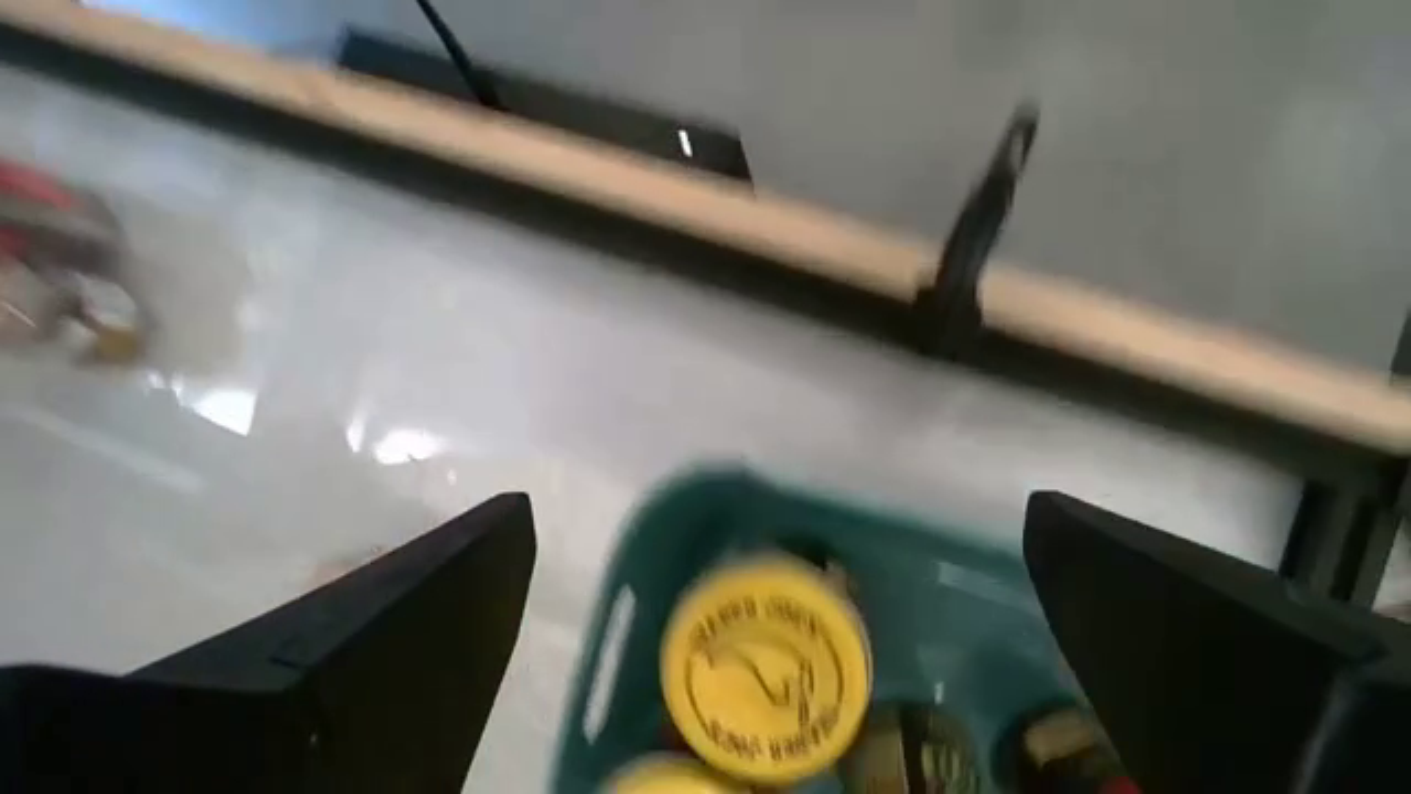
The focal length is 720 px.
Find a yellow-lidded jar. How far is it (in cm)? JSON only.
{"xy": [766, 653], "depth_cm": 16.9}
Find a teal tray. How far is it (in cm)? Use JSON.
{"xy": [962, 642], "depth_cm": 26.4}
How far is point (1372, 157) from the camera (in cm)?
61.6
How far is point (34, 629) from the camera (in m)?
0.336
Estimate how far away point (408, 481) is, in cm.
31.2
